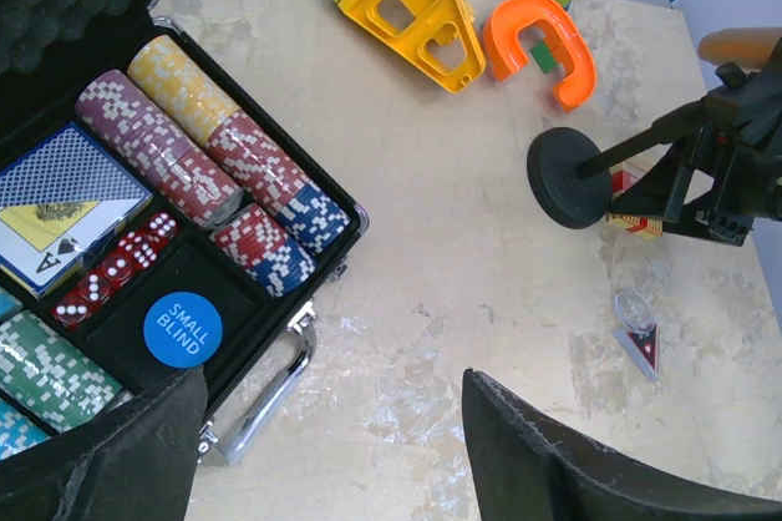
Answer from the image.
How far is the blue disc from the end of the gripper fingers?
22.9 centimeters

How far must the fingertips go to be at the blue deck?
24.9 centimeters

